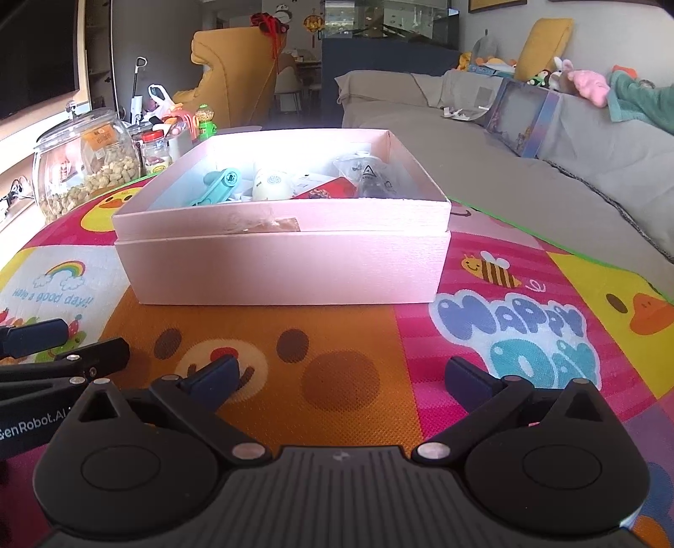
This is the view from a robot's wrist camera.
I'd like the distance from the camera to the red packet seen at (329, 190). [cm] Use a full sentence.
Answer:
Measured from the camera, the red packet seen at (329, 190) is 23.1cm away.
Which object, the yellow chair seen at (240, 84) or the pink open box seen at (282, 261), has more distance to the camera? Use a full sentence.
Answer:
From the camera's viewpoint, the farther of the yellow chair seen at (240, 84) and the pink open box seen at (282, 261) is the yellow chair.
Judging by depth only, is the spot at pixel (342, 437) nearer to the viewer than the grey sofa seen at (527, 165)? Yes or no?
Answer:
Yes.
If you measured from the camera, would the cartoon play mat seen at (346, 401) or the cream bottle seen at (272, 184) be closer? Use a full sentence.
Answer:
Of the cartoon play mat seen at (346, 401) and the cream bottle seen at (272, 184), the camera is closer to the cartoon play mat.
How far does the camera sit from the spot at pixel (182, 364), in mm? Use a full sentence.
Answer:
From the viewpoint of this photo, the spot at pixel (182, 364) is 153mm away.
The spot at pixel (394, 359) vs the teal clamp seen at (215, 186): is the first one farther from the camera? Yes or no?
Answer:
No.
